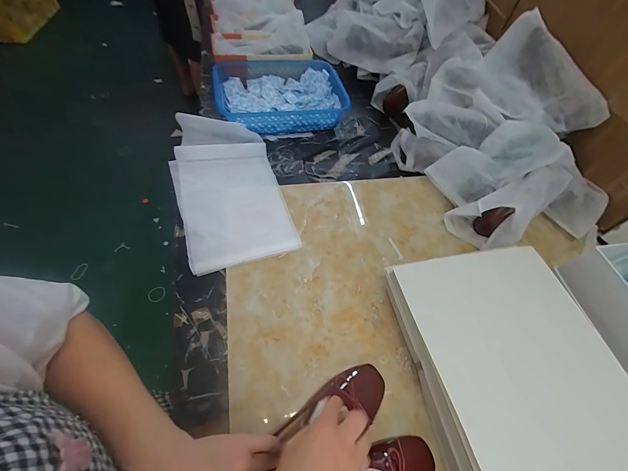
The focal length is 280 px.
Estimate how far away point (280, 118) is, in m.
0.742
